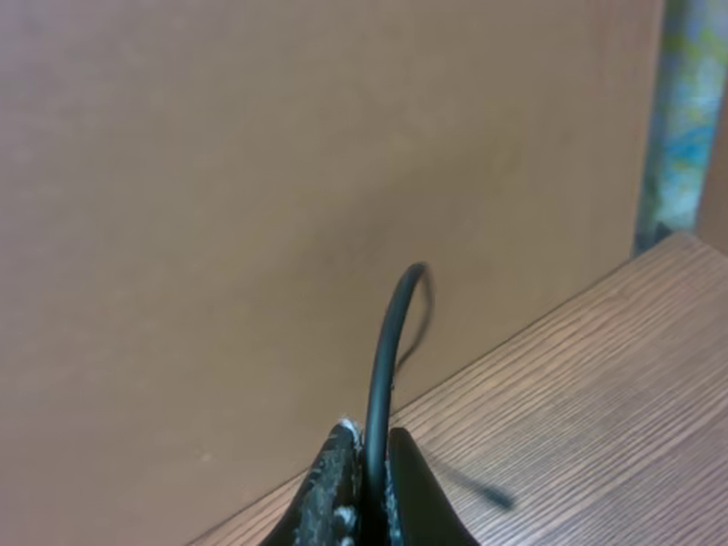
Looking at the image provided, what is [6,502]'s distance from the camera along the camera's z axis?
365 mm

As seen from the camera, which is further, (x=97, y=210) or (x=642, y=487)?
(x=642, y=487)

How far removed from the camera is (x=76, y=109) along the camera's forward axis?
0.23m

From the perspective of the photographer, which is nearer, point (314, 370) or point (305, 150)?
point (305, 150)

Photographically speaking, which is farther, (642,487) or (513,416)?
(513,416)

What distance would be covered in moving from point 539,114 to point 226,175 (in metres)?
0.23

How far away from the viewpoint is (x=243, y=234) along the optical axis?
31.3 centimetres

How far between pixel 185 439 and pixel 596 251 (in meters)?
0.42

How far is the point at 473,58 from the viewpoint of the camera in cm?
30.6

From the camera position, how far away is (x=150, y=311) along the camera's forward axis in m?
0.32

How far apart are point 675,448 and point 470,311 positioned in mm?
207

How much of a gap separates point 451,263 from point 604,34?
201mm

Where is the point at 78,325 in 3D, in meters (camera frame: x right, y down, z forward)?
(-0.173, 0.032, 0.303)

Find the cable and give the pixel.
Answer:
(384, 364)

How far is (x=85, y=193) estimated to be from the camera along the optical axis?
0.26m

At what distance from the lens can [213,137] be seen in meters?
0.27

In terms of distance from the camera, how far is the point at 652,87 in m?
0.39

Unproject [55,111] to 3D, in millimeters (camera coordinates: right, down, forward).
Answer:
(-143, -75, 231)
